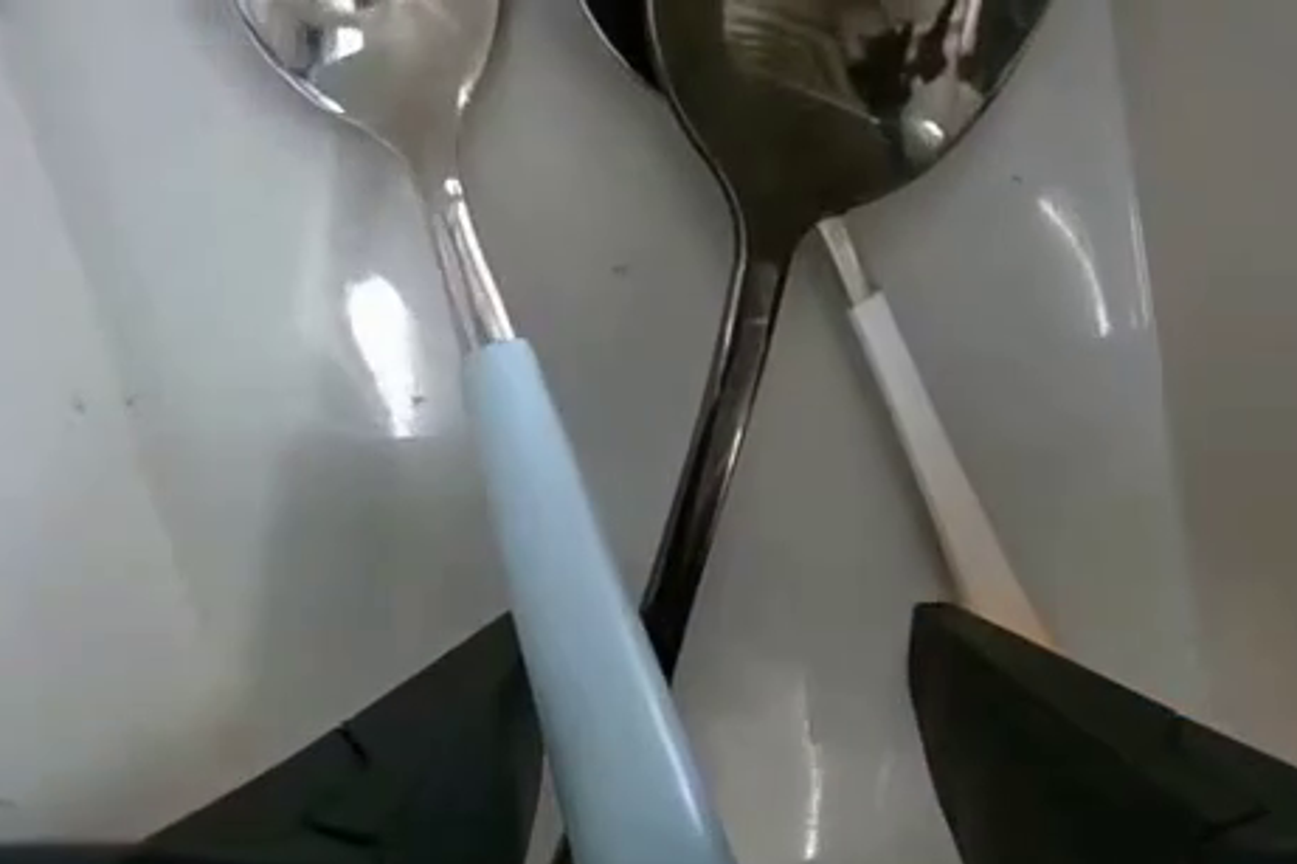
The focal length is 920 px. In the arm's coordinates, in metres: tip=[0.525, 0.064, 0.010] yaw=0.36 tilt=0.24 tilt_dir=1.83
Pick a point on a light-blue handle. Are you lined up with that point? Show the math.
Light-blue handle: at (541, 536)
Going straight down, the gripper lands at: (745, 647)
Error right in the image ≈ -0.022 m
Error up in the image ≈ 0.017 m
Image right, in the arm's axes = (cos(yaw), sin(yaw)) = (cos(0.36), sin(0.36)) = (0.936, 0.352)
Image up, in the arm's axes = (-sin(yaw), cos(yaw)) = (-0.352, 0.936)
Move = error right * image right + error up * image up = -0.022 * (0.936, 0.352) + 0.017 * (-0.352, 0.936) = (-0.027, 0.008) m
Goal = tip + move = (0.525, 0.064) + (-0.027, 0.008) = (0.498, 0.072) m
Distance to move = sqrt((-0.027)^2 + 0.008^2) = 0.028 m
Lined up (within 0.02 m)? 0.028 >= 0.02, so no
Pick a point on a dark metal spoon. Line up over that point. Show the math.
Dark metal spoon: at (735, 367)
Going straight down, the gripper lands at: (745, 647)
Error right in the image ≈ -0.002 m
Error up in the image ≈ 0.034 m
Image right, in the arm's axes = (cos(yaw), sin(yaw)) = (cos(0.36), sin(0.36)) = (0.936, 0.352)
Image up, in the arm's axes = (-sin(yaw), cos(yaw)) = (-0.352, 0.936)
Move = error right * image right + error up * image up = -0.002 * (0.936, 0.352) + 0.034 * (-0.352, 0.936) = (-0.014, 0.031) m
Goal = tip + move = (0.525, 0.064) + (-0.014, 0.031) = (0.511, 0.095) m
Distance to move = sqrt((-0.014)^2 + 0.031^2) = 0.034 m
Lined up to begin with (within 0.02 m)? 0.034 >= 0.02, so no
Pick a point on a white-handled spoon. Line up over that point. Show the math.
White-handled spoon: at (921, 423)
Going straight down, the gripper lands at: (745, 647)
Error right in the image ≈ 0.020 m
Error up in the image ≈ 0.027 m
Image right, in the arm's axes = (cos(yaw), sin(yaw)) = (cos(0.36), sin(0.36)) = (0.936, 0.352)
Image up, in the arm's axes = (-sin(yaw), cos(yaw)) = (-0.352, 0.936)
Move = error right * image right + error up * image up = 0.020 * (0.936, 0.352) + 0.027 * (-0.352, 0.936) = (0.009, 0.032) m
Goal = tip + move = (0.525, 0.064) + (0.009, 0.032) = (0.534, 0.096) m
Distance to move = sqrt(0.009^2 + 0.032^2) = 0.033 m
Lined up to begin with (within 0.02 m)? 0.033 >= 0.02, so no
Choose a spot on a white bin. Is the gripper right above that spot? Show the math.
White bin: at (21, 423)
Going straight down, the gripper lands at: (745, 647)
Error right in the image ≈ -0.080 m
Error up in the image ≈ 0.028 m
Image right, in the arm's axes = (cos(yaw), sin(yaw)) = (cos(0.36), sin(0.36)) = (0.936, 0.352)
Image up, in the arm's axes = (-sin(yaw), cos(yaw)) = (-0.352, 0.936)
Move = error right * image right + error up * image up = -0.080 * (0.936, 0.352) + 0.028 * (-0.352, 0.936) = (-0.085, -0.002) m
Goal = tip + move = (0.525, 0.064) + (-0.085, -0.002) = (0.440, 0.062) m
Distance to move = sqrt((-0.085)^2 + (-0.002)^2) = 0.085 m
Lined up (within 0.02 m)? 0.085 >= 0.02, so no
